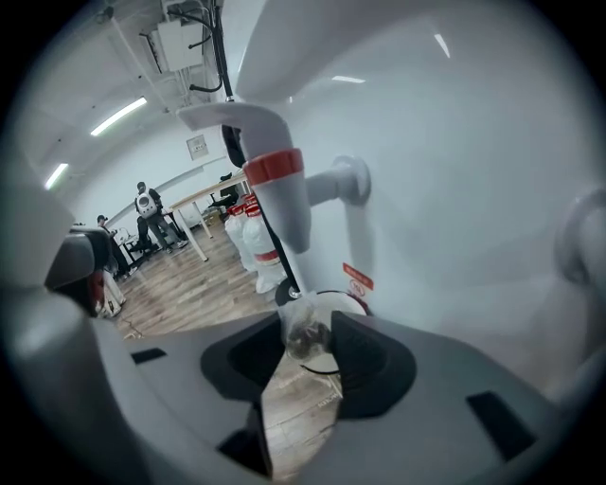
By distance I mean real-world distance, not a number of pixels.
The Euclidean distance from the spot at 217,268 to the spot at 214,165 measures 3.3 m.
Seen from the camera, the spot at 225,183 lies at a depth of 1.4 m.
The spot at 227,190 sits 3.3 m from the camera.
The distance between the lens and the spot at 224,307 is 0.9 m.
The spot at 234,202 has a depth from the camera of 3.3 m.
